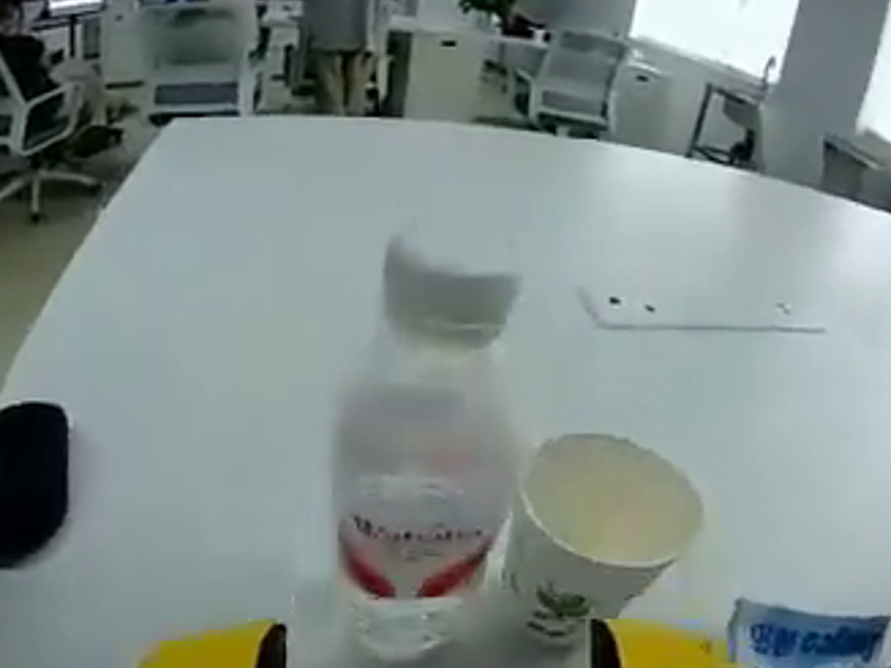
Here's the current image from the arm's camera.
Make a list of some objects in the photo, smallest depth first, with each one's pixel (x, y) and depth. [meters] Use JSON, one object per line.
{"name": "clear plastic bottle", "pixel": [426, 445], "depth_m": 0.142}
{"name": "white paper cup", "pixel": [598, 519], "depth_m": 0.220}
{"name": "white office chair", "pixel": [202, 61], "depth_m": 2.075}
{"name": "white office chair", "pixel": [576, 80], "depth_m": 2.814}

